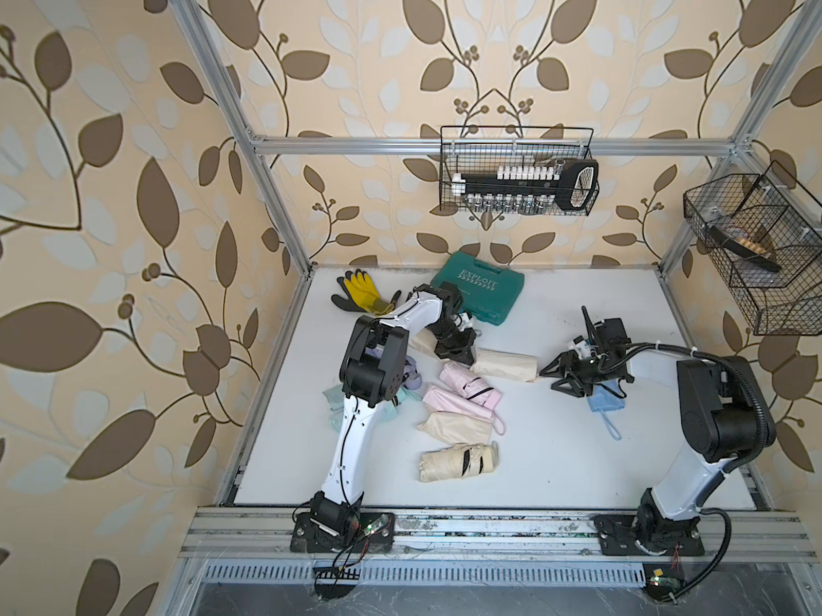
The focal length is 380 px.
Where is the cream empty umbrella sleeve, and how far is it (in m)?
(457, 425), 0.882 m
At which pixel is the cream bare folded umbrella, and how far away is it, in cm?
(460, 460), 80.5 cm
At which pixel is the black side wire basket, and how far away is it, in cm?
(791, 270), 74.5 cm
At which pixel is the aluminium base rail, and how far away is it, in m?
(499, 533), 0.763 m
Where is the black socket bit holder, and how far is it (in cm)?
(575, 184), 85.2 cm
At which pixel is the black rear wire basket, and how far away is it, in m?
(499, 170), 0.825 m
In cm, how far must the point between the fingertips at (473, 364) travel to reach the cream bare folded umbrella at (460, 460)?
26.8
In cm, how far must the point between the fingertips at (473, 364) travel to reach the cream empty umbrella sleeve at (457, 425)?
18.0
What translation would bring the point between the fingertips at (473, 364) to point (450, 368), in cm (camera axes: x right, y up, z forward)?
-6.0, -0.2, -6.1
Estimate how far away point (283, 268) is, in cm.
115.3
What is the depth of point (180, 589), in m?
0.70
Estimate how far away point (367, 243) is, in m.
1.19
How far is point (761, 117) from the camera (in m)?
0.86
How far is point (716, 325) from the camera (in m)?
1.02
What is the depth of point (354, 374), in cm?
63.1
